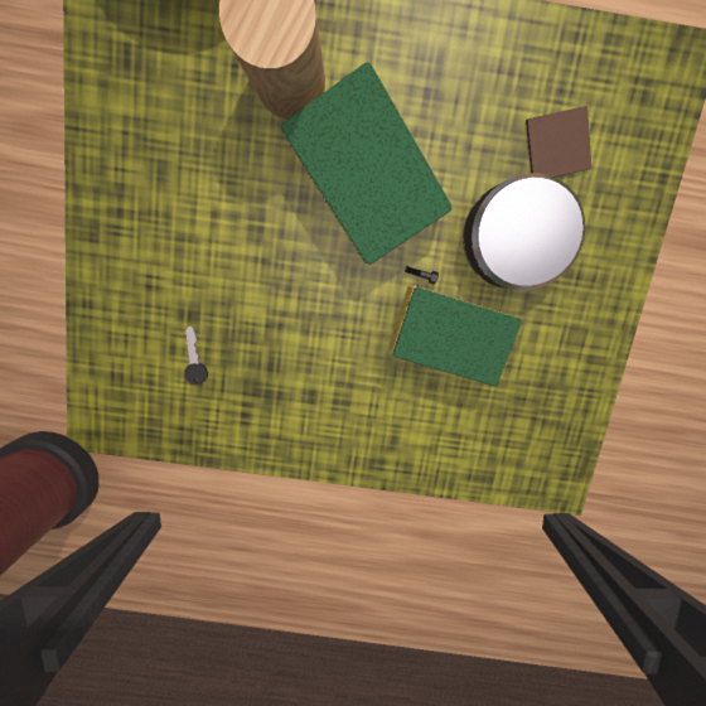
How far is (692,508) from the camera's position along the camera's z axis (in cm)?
39.5

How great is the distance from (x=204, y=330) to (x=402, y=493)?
236 mm

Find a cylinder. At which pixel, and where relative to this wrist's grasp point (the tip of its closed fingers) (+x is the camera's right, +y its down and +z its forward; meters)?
(276, 51), offset (-0.043, -0.213, 0.129)

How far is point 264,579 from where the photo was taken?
0.410 meters

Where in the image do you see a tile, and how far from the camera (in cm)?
(560,143), 31.9 cm

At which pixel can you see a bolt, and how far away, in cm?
(424, 274), 33.7 cm

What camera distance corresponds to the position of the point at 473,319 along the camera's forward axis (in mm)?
313

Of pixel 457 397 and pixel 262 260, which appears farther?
pixel 457 397

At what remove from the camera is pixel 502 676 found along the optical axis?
1513 mm

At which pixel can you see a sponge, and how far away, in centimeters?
(366, 164), 28.9 centimeters

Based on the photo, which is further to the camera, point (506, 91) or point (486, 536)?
point (486, 536)

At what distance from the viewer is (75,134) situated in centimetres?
32.0

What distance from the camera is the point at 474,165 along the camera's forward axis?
1.070ft

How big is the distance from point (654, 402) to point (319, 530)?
0.333m

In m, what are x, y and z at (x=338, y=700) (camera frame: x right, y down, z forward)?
(-0.054, 1.303, 1.535)

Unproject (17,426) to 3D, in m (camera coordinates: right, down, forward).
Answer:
(-0.307, 0.067, 0.374)

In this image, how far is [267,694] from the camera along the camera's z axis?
1.528 metres

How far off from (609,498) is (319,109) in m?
0.423

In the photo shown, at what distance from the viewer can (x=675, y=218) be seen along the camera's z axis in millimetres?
336

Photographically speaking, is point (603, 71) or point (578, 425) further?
point (578, 425)

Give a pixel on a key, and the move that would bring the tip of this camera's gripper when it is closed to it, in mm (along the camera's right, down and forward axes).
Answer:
(194, 364), offset (-138, -31, 255)

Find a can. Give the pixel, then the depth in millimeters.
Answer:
(525, 232), 304 millimeters

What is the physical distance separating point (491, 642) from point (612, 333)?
0.338 metres
